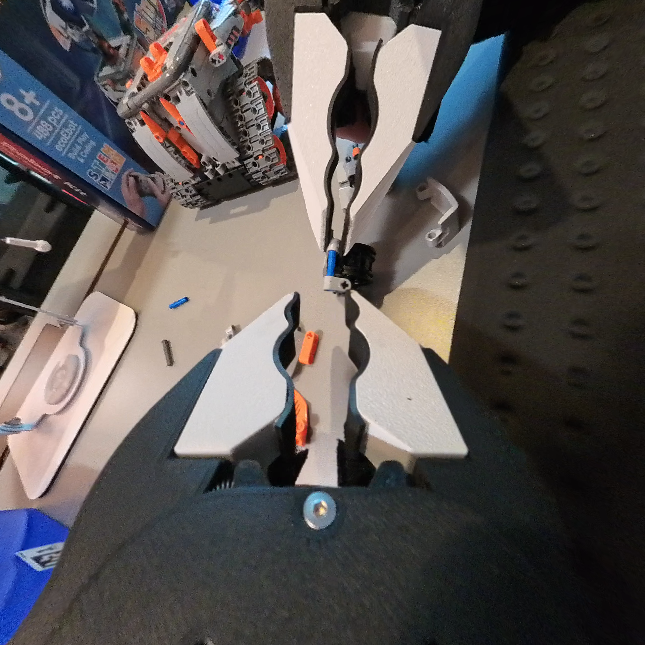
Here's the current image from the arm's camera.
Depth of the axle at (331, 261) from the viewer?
About 15.7 centimeters from the camera.
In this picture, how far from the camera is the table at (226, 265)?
27.9 centimeters.
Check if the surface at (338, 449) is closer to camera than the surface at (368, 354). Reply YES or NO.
NO.
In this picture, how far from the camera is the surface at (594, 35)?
I'd estimate 15.8 centimeters.
